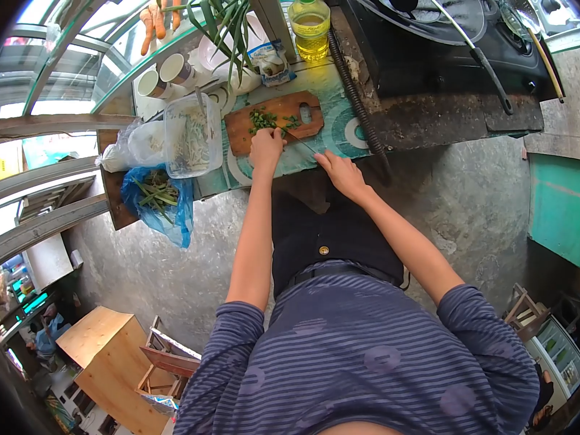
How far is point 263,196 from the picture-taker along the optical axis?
0.373 meters

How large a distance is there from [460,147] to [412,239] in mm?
1415

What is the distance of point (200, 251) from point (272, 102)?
1.435m

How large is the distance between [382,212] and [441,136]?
1.023ft

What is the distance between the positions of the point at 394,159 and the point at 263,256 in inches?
48.71

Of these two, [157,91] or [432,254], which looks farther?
[157,91]

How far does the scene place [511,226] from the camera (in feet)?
4.428

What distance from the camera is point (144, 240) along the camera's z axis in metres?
1.731

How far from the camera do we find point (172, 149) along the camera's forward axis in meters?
0.494

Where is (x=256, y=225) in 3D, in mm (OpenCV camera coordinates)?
(-54, 13, 357)

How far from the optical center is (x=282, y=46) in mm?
368

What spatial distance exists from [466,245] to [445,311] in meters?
1.696

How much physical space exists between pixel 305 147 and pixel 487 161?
5.472 ft

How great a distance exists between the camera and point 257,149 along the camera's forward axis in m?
0.410

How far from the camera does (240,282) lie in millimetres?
317

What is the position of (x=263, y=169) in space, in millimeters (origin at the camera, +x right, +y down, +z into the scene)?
(-46, -85, 384)

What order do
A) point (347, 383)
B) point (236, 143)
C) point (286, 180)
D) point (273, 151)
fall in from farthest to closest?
1. point (286, 180)
2. point (236, 143)
3. point (273, 151)
4. point (347, 383)

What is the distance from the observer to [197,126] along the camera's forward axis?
529 mm

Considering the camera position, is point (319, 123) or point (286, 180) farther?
point (286, 180)

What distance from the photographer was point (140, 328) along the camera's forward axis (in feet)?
7.062

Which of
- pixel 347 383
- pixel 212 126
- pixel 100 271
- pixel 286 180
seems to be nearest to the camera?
pixel 347 383

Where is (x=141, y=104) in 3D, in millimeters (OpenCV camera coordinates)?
(-457, -336, 500)

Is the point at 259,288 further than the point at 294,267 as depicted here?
No
